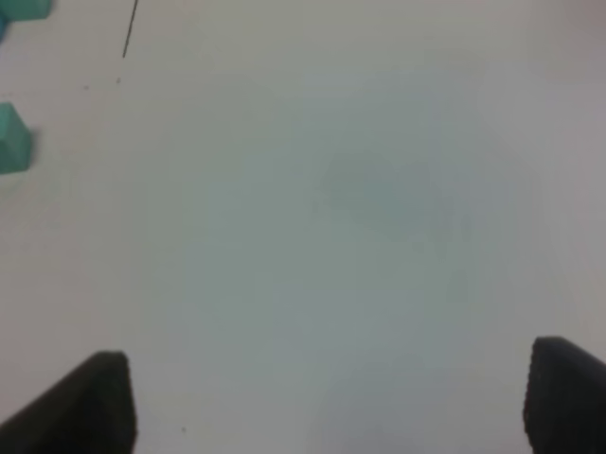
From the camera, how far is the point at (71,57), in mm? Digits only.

553

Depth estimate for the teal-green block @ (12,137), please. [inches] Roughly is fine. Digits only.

18

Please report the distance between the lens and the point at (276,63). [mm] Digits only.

541

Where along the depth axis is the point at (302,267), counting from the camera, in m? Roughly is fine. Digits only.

0.41

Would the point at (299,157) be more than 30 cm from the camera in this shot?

yes

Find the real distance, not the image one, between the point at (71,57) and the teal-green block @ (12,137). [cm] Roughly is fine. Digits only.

13

